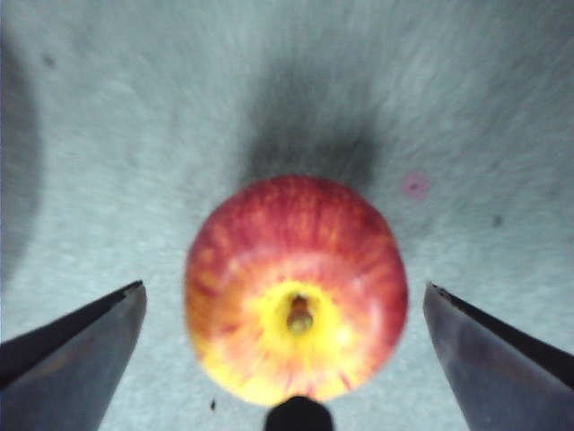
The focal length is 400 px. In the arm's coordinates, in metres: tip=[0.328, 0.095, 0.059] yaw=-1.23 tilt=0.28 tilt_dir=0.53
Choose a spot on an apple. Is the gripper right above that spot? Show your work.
Apple: pixel (296, 287)
Going straight down, the gripper lands at: (293, 292)
Offset right in the picture ≈ 0.001 m
Offset up in the picture ≈ 0.007 m
Picture right, in the arm's axes = (cos(yaw), sin(yaw)) = (cos(-1.23), sin(-1.23)) = (0.334, -0.942)
Picture up, in the arm's axes = (-sin(yaw), cos(yaw)) = (0.942, 0.334)
Move = offset right × picture right + offset up × picture up = 0.001 × (0.334, -0.942) + 0.007 × (0.942, 0.334) = (0.007, 0.001) m
New position = tip + move = (0.328, 0.095) + (0.007, 0.001) = (0.335, 0.096) m
Length of the move = √(0.007² + 0.001²) = 0.007 m
Lined up (within 0.02 m)? 0.007 < 0.02, so yes
